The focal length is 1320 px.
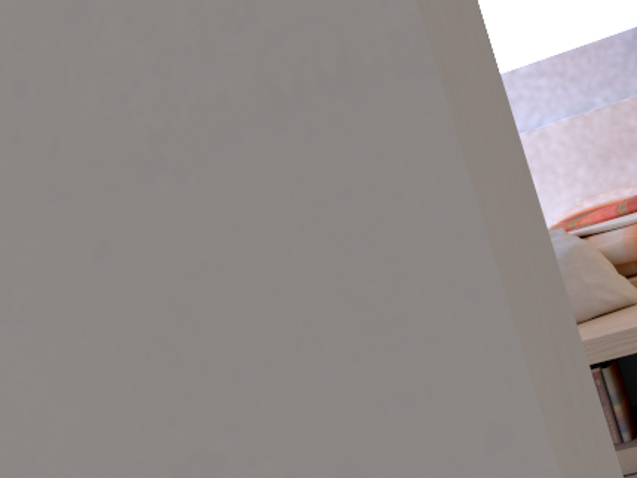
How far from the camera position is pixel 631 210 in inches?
207

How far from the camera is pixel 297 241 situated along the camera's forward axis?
94 centimetres

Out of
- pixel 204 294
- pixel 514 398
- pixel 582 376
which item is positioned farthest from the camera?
pixel 582 376

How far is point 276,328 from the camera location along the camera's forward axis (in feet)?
3.12

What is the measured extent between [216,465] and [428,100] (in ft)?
1.03

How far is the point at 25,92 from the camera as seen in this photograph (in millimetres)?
1008

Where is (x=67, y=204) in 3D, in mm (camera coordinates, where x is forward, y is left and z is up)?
(1003, 191, 26)

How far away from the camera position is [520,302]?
3.04 feet

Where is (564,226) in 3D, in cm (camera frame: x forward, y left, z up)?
(539, -101, 5)

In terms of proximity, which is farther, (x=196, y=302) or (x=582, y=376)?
(x=582, y=376)

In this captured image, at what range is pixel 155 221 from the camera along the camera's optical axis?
98 centimetres

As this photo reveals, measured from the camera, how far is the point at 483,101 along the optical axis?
3.30ft

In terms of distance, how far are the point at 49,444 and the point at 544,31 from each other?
571 cm

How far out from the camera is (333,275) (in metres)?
0.93

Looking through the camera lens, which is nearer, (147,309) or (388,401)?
(388,401)

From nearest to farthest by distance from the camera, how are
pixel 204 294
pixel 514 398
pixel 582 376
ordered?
pixel 514 398, pixel 204 294, pixel 582 376

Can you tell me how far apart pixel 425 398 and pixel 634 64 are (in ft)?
18.6

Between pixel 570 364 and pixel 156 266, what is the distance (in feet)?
1.08

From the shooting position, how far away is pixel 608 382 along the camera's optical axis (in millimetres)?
2898

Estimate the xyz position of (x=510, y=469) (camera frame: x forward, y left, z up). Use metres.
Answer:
(0.90, -0.13, -0.16)

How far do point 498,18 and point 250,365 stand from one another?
577cm

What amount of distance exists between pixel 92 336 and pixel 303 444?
19 centimetres
